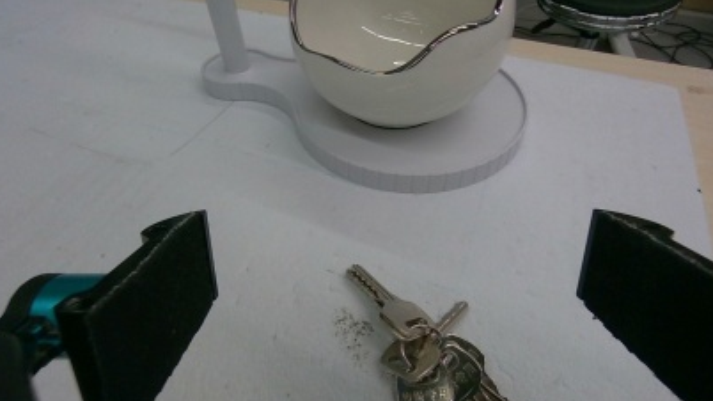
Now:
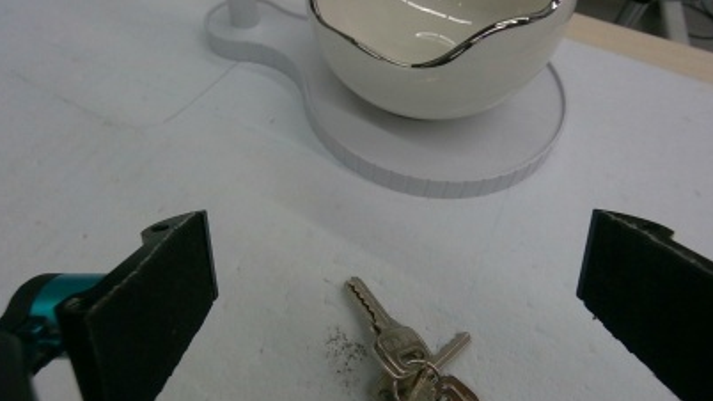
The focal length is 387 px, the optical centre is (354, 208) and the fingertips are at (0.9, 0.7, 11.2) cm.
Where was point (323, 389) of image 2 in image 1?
[336, 364]
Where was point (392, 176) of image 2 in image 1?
[380, 176]
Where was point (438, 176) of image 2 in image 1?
[422, 171]
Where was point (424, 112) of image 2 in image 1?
[402, 117]
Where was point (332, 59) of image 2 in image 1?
[317, 81]
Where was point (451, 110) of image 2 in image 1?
[424, 113]
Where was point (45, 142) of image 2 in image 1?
[62, 182]
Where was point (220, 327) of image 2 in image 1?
[234, 320]
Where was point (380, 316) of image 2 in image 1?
[382, 293]
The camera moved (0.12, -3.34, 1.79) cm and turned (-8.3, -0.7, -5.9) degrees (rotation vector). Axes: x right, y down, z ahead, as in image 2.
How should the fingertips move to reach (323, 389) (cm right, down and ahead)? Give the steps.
In image 1: (336, 364)
Lens distortion: small
Corrected for the turn = (336, 364) rotated by (8.3, 0.7, 5.9) degrees = (329, 300)
Shift in y = 300 - 389 = -89 px
Pixels from centre = 300 - 208 = 92 px
Depth = (focal length * move down - pixels from centre * move ahead) / shift = (387 * (-3.34) - 92 * 1.79) / (-89) = (-1292.58 - 164.68) / (-89) = -1457.26 / (-89) = 16.4 cm
Right of the camera = (x - centre x) * depth / focal length = (323 - 354) * 16.4 / 387 = -1.3 cm
Down from the camera = (y - centre y) * depth / focal length = (389 - 208) * 16.4 / 387 = 7.7 cm
From the fingertips = (right, down, depth) - fingertips = (-1.3, 7.7, 16.4) - (0.9, 0.7, 11.2) = (-2.2, 7.0, 5.2) cm
Between the fingers? no
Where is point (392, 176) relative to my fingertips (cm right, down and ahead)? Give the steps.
In image 1: (380, 176)
Lens distortion: small
Corrected for the turn = (380, 176) rotated by (8.3, 0.7, 5.9) degrees = (392, 122)
Shift in y = 122 - 176 = -54 px
Pixels from centre = 122 - 208 = -86 px
Depth = (focal length * move down - pixels from centre * move ahead) / shift = (387 * (-3.34) - (-86) * 1.79) / (-54) = (-1292.58 - (-153.94)) / (-54) = -1138.64 / (-54) = 21.1 cm
Right of the camera = (x - centre x) * depth / focal length = (392 - 354) * 21.1 / 387 = 2.1 cm
Down from the camera = (y - centre y) * depth / focal length = (176 - 208) * 21.1 / 387 = -1.7 cm
From the fingertips = (right, down, depth) - fingertips = (2.1, -1.7, 21.1) - (0.9, 0.7, 11.2) = (1.2, -2.4, 9.9) cm
Between the fingers? no
